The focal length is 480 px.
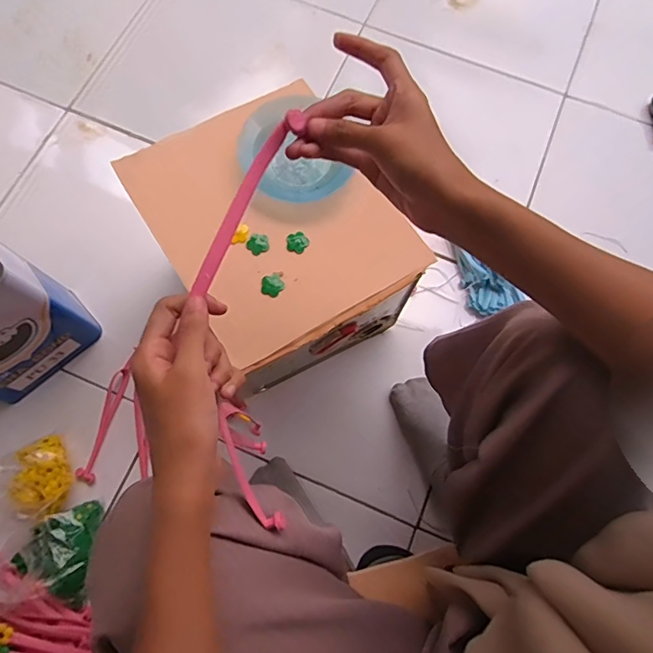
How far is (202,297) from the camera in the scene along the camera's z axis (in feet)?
0.99

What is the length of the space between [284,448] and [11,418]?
0.40 metres

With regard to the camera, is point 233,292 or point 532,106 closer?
point 233,292

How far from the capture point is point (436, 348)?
55.7cm

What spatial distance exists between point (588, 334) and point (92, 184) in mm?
783

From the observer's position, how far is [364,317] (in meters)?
0.62

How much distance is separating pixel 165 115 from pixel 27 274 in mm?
433

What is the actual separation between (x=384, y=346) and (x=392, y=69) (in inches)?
18.04

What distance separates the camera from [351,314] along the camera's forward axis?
48.1 centimetres

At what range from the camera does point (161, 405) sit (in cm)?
27.4

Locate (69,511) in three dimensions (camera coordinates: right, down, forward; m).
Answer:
(-0.335, 0.242, 0.622)

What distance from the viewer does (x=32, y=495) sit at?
0.61 meters

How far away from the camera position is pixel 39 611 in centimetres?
57.3

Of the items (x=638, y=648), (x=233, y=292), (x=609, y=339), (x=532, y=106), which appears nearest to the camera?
(x=638, y=648)

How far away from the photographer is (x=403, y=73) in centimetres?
31.3

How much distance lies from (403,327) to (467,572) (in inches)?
14.79

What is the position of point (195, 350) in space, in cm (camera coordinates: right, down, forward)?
(-7.8, 1.4, 28.3)

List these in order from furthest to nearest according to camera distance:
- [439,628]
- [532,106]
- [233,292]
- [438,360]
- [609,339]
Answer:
[532,106], [438,360], [233,292], [439,628], [609,339]

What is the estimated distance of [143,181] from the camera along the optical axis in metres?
0.52

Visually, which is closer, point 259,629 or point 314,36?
point 259,629

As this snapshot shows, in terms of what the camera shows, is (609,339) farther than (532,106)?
No

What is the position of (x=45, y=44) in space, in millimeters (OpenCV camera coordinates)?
(-497, -499, 846)

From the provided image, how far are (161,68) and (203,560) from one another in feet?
2.81
